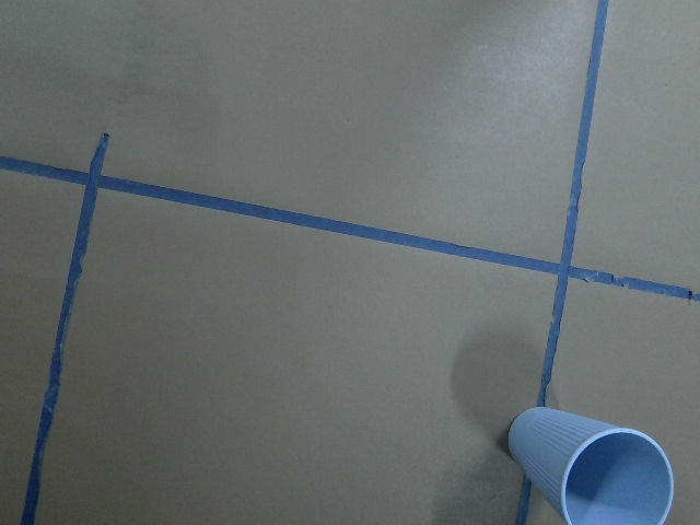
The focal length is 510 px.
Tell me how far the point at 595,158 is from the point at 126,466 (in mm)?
472

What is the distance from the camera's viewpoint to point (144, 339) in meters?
0.40

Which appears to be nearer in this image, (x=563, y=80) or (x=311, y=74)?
(x=311, y=74)

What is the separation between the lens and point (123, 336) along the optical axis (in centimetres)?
39.8

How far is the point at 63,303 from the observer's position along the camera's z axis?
0.39m

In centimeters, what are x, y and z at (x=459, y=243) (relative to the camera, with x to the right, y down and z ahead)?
(9.4, -1.9, 43.6)

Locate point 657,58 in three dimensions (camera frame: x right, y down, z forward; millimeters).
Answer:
(281, -190, 463)

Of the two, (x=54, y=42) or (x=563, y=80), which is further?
(x=563, y=80)

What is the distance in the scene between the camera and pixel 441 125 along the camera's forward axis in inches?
17.14

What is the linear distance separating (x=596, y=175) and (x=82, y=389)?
466 mm

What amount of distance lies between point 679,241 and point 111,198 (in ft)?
1.62

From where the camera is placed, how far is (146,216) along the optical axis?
1.319 feet

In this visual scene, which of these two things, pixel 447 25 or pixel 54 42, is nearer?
pixel 54 42

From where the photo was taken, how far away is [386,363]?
426 mm

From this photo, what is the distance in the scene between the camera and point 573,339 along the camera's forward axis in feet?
1.47

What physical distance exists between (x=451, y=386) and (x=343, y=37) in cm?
30.7

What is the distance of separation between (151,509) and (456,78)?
0.43 metres

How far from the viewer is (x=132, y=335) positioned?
0.40m

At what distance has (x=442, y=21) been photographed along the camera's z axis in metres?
0.44

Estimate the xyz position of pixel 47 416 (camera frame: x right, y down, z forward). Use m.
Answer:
(-0.233, 0.116, 0.390)

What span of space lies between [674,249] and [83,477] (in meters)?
0.54
